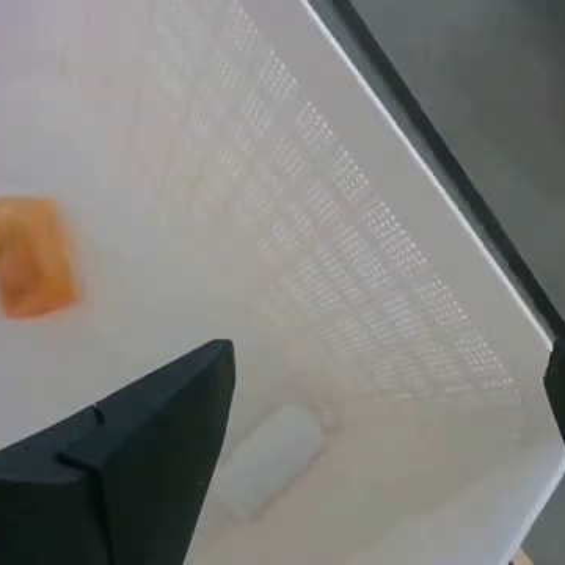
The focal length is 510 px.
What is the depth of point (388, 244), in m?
0.230
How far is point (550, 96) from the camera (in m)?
2.045
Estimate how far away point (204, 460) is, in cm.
9.0
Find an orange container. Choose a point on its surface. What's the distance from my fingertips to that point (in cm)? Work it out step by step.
Where the fingertips would meet: at (404, 367), depth ≈ 10.9 cm
Orange container: at (18, 226), depth ≈ 30.1 cm
Ahead = object depth - fingertip depth = 30.1 - 10.9 = 19.2 cm
Right of the fingertips ≈ -21.0 cm
Down from the fingertips ≈ -5.0 cm
Straight-line distance = √(ahead² + right² + down²) = √(19.2² + (-21.0)² + (-5.0)²) = 28.9 cm
